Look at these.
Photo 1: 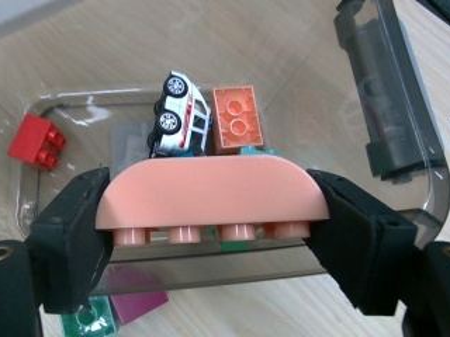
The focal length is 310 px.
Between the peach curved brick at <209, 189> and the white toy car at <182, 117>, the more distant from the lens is the white toy car.
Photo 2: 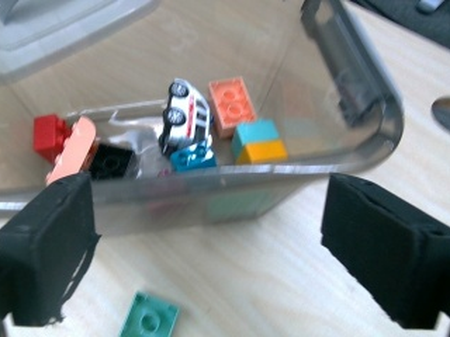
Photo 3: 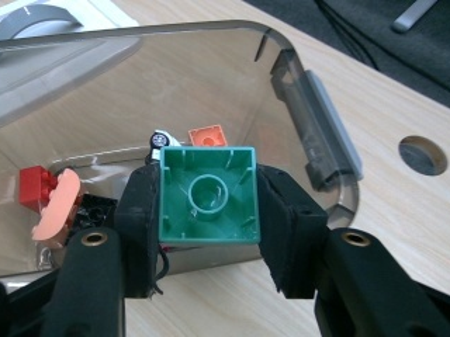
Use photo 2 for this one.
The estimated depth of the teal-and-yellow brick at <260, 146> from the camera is 247 millimetres.
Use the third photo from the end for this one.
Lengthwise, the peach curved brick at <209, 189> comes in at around 55 millimetres.
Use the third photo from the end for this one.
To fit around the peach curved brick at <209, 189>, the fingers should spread 17 millimetres.
